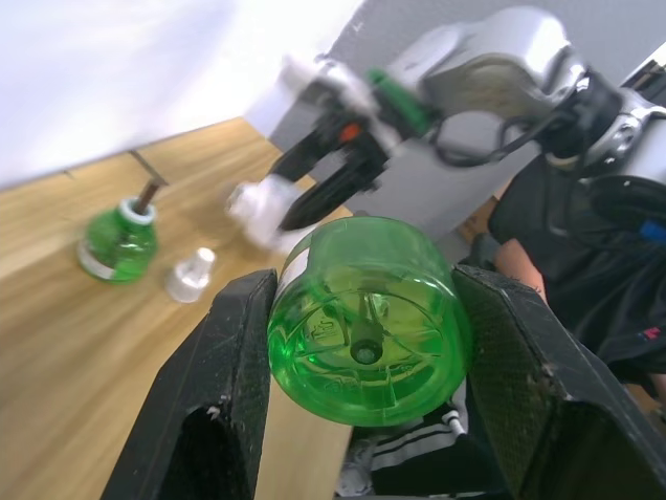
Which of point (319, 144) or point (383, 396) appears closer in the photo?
point (383, 396)

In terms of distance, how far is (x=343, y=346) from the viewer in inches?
3.51

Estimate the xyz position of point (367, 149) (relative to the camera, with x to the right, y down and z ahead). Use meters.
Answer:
(0.024, -0.072, 0.295)

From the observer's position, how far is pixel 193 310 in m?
0.288

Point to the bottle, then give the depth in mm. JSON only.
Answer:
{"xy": [365, 322], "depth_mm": 86}

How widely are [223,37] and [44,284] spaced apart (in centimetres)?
24.5

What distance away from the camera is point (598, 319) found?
2.953ft

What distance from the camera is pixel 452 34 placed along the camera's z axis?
0.280 metres

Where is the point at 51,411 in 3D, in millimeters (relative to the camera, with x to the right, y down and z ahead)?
(-132, 76, 195)

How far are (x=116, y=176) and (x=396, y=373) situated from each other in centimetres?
31.6

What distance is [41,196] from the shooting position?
0.905 ft

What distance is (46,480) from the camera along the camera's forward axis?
0.176 metres

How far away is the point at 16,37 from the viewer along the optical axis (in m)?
0.192

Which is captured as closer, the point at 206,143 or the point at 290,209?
the point at 290,209

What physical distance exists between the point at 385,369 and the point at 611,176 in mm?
286

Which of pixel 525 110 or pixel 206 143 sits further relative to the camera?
pixel 206 143

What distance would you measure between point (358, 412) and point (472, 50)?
0.833ft

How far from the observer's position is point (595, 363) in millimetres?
62
